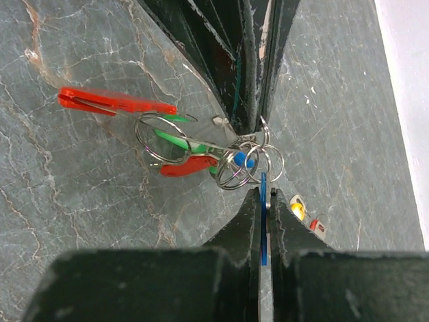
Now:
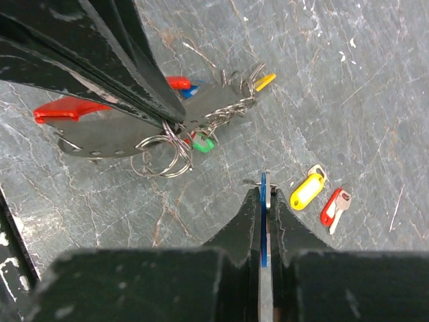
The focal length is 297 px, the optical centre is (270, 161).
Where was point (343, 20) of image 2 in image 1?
[305, 70]
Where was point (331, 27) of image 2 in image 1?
[297, 74]
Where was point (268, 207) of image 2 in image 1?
on the gripper
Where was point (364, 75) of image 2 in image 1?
[323, 117]
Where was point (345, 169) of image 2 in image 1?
[318, 201]
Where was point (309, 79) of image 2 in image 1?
[285, 115]
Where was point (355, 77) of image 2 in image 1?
[317, 119]
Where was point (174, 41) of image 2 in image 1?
[175, 61]
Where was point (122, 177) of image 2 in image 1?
[116, 194]
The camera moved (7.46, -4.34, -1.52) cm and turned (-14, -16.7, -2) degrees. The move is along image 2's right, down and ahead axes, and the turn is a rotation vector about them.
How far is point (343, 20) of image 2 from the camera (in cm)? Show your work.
Match in image 1: (305, 70)
Lens distortion: small
Without the rotation = (305, 70) rotated by (14, 16.7, 2) degrees = (415, -28)
Shift in x = 415 - 343 = 72 px
Pixels from centre = 415 - 270 = 145 px
Depth = (focal length * move right - pixels from centre * move ahead) / shift = (297 * 7.46 - 145 * (-1.52)) / 72 = (2215.62 - (-220.4)) / 72 = 2436.02 / 72 = 33.8 cm
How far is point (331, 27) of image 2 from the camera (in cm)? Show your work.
Match in image 1: (297, 74)
Lens distortion: small
Without the rotation = (297, 74) rotated by (14, 16.7, 2) degrees = (404, -22)
Shift in x = 404 - 331 = 73 px
Pixels from centre = 404 - 270 = 134 px
Depth = (focal length * move right - pixels from centre * move ahead) / shift = (297 * 7.46 - 134 * (-1.52)) / 73 = (2215.62 - (-203.68)) / 73 = 2419.3 / 73 = 33.1 cm
